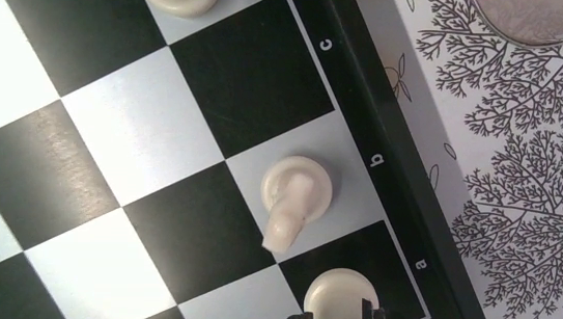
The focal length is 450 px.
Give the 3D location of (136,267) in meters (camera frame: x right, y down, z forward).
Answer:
(-0.040, 0.030, 0.128)

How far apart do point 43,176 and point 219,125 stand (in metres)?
0.05

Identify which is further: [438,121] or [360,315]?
[438,121]

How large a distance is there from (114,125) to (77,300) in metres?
0.05

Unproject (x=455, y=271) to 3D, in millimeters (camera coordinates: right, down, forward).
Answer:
(48, 31, 117)

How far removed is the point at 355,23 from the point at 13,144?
0.310 ft

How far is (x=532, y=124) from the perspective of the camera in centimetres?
12.3

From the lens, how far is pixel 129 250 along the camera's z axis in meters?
0.13

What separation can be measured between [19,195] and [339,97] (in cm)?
9.0

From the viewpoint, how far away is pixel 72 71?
120mm

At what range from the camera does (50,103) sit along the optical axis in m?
0.12

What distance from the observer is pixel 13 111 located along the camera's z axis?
124 mm

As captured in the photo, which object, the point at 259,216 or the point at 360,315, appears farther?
the point at 259,216

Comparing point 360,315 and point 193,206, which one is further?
point 193,206

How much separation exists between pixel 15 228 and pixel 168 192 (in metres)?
0.04

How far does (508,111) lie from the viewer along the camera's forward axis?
0.12 m

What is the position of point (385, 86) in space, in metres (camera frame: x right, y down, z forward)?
(0.027, -0.018, 0.112)

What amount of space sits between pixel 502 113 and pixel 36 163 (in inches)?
5.10

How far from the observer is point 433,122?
0.13m

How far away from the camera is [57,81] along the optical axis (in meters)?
0.12

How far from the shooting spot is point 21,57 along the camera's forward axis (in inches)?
4.78
